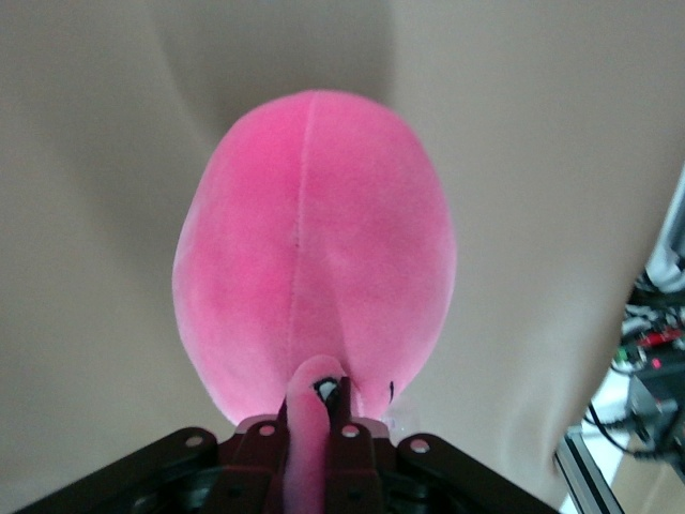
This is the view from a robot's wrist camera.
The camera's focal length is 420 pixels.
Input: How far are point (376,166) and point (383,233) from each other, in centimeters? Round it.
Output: My estimate is 3 centimeters.
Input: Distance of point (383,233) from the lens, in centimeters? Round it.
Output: I'd estimate 17 centimeters.
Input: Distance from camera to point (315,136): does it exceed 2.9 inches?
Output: yes
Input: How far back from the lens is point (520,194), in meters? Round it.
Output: Maybe 0.35 meters.
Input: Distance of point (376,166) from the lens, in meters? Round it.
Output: It's 0.18 meters away.
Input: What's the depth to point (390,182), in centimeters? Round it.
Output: Around 18 centimeters.
